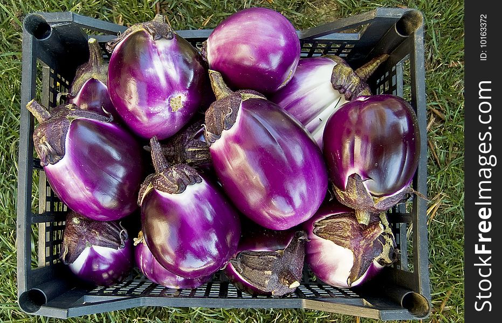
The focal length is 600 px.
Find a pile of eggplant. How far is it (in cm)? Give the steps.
Location: (226, 161)
Endpoints: (35, 147), (415, 169)
Span in pixels = √((415 - 35)² + (169 - 147)²) = 381 px
Physical span ≈ 36.2 cm
Distance = focal length × physical span / span in pixels = 600 × 36.2 / 381 = 57.0 cm
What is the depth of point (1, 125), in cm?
79.5
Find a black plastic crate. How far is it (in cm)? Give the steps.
Location: (46, 221)
Endpoints: (20, 189), (425, 166)
Span in pixels = √((425 - 20)² + (189 - 166)²) = 406 px
Physical span ≈ 42.5 cm
Distance = focal length × physical span / span in pixels = 600 × 42.5 / 406 = 62.8 cm
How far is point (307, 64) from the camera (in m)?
0.655
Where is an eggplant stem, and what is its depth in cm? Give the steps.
Location: (157, 155)
Endpoints: (153, 137), (161, 172)
Span in pixels = √((161 - 153)² + (172 - 137)²) = 36 px
Physical span ≈ 3.4 cm
Distance = focal length × physical span / span in pixels = 600 × 3.4 / 36 = 56.7 cm
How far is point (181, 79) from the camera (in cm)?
57.3
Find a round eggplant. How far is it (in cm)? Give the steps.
Location: (186, 219)
Endpoints: (151, 140), (214, 271)
Span in pixels = √((214 - 151)² + (271 - 140)²) = 145 px
Physical span ≈ 13.2 cm
Distance = focal length × physical span / span in pixels = 600 × 13.2 / 145 = 54.6 cm
